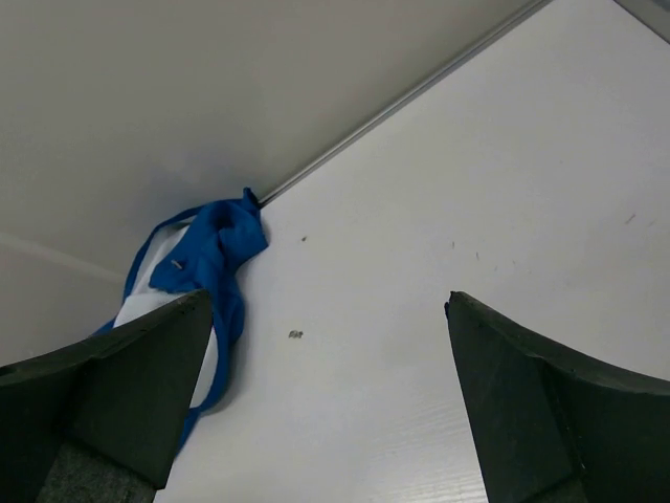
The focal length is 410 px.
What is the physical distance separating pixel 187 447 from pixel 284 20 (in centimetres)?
67.7

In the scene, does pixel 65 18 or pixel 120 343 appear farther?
pixel 65 18

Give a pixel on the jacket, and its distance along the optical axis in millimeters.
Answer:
(204, 257), 717 millimeters

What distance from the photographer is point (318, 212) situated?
0.694m

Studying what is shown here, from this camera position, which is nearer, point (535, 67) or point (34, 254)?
point (535, 67)

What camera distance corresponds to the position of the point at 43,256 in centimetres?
89.8

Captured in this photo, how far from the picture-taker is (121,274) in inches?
40.13

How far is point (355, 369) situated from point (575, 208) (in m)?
0.312

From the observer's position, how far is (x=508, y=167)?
1.637ft

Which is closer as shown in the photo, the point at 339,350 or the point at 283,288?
the point at 339,350

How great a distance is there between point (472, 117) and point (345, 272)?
287mm

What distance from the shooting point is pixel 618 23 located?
0.500 meters

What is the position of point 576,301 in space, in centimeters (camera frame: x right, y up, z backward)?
(22.0, -5.7, -38.1)

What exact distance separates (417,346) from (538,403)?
1.302 ft

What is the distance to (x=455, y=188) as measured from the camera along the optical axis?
1.751 ft

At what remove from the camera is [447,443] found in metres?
0.393

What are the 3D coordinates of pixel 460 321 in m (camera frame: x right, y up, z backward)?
(0.037, -0.026, -0.131)

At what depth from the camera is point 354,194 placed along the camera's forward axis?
0.656 metres
